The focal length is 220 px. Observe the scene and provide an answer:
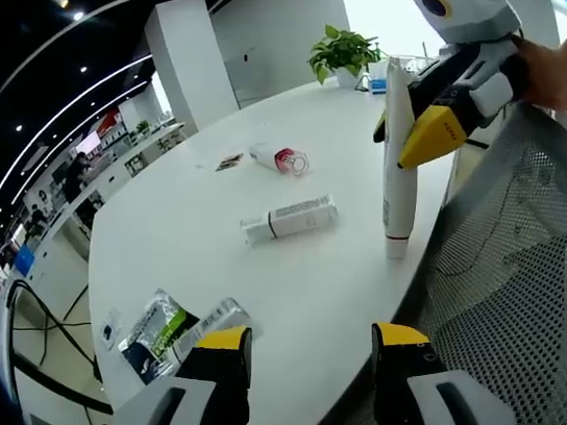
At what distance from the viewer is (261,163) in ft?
1.493

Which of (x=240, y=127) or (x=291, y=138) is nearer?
(x=291, y=138)

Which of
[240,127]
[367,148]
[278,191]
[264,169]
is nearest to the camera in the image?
[278,191]

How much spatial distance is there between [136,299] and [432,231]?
0.426 m

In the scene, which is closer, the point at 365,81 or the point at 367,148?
the point at 367,148

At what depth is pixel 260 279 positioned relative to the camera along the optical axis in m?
0.237

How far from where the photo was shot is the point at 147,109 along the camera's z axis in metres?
4.463

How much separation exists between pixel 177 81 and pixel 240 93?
1402 millimetres

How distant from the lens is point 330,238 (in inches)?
10.01

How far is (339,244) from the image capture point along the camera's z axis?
0.243 m

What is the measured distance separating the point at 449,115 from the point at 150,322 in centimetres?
36.1

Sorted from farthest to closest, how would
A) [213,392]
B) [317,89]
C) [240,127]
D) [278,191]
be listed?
[317,89]
[240,127]
[278,191]
[213,392]

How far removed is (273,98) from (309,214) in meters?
1.261

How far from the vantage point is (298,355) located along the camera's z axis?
0.525ft

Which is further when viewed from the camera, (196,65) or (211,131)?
(196,65)

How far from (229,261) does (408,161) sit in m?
0.233

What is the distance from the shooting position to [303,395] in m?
0.131

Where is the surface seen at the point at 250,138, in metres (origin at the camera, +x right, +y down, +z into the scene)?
(-0.107, -0.236, 0.668)

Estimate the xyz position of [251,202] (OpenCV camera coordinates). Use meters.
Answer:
(-0.053, -0.017, 0.364)

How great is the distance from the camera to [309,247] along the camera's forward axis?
0.831 ft

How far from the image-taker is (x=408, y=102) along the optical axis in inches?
4.33

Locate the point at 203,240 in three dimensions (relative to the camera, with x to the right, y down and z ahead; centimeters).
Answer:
(-12.5, 4.1, 32.6)

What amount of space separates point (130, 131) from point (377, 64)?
18.179 ft
